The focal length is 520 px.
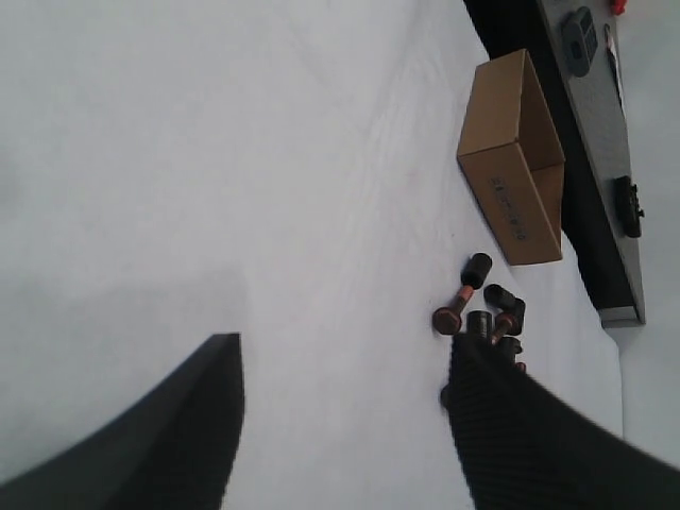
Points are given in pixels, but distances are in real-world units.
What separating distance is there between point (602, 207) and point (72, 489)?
0.787 meters

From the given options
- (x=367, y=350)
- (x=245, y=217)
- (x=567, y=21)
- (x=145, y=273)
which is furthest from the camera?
(x=567, y=21)

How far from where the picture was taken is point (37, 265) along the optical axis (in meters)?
0.151

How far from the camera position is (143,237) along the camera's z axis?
0.595 ft

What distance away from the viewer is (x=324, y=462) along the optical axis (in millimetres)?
240

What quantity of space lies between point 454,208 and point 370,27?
0.154 metres

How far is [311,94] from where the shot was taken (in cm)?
27.8

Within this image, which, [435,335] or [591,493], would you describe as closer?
[591,493]

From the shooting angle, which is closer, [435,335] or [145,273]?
[145,273]

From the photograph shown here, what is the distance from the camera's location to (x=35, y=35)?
0.161 metres

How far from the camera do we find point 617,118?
1073 mm

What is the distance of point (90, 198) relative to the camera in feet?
0.550

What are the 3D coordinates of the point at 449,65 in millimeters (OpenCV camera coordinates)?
(96, -146, 462)

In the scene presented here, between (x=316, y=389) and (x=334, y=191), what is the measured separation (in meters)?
0.102

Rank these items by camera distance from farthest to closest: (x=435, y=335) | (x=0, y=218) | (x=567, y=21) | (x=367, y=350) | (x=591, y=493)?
1. (x=567, y=21)
2. (x=435, y=335)
3. (x=367, y=350)
4. (x=0, y=218)
5. (x=591, y=493)

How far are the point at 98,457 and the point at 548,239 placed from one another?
46.0 cm

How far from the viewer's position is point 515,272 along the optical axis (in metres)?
0.530

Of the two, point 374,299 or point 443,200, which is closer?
point 374,299

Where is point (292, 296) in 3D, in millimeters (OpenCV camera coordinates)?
(-22, 30, 240)

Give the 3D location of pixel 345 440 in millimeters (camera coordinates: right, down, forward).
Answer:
(2, 101, 255)

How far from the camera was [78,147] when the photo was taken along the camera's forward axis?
0.167 metres

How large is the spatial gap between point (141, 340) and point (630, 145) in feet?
4.158

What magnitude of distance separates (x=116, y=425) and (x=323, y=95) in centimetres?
23.3
